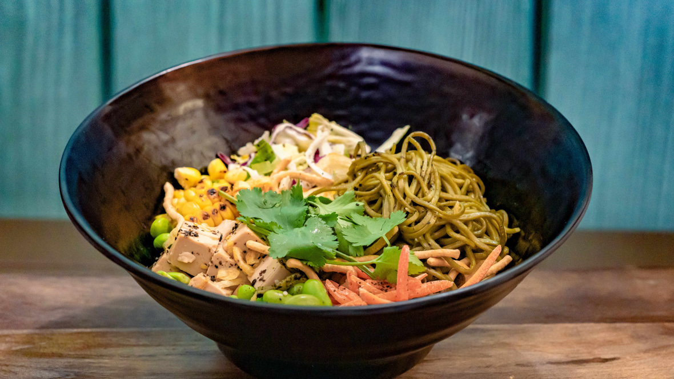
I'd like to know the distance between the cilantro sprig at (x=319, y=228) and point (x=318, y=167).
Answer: 87 millimetres
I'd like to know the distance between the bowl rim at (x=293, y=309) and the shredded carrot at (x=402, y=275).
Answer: 61 millimetres
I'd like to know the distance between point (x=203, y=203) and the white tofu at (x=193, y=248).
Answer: 45 millimetres
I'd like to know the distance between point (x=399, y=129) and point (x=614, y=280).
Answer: 144 millimetres
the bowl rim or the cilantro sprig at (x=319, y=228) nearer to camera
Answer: the bowl rim
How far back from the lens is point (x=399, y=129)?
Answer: 405 millimetres
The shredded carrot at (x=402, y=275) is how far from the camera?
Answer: 285 millimetres
